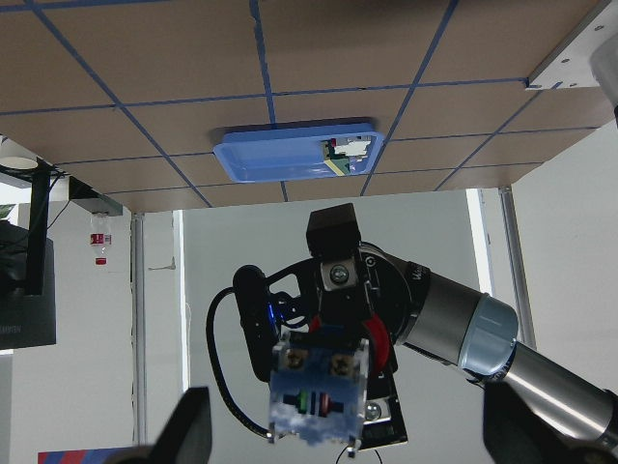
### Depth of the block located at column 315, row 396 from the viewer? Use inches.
5.5 in

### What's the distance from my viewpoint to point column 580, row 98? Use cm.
83.2 cm

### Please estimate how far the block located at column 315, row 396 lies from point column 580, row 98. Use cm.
90.5 cm

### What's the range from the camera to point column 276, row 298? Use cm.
34.2 cm

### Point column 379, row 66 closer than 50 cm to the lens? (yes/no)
no

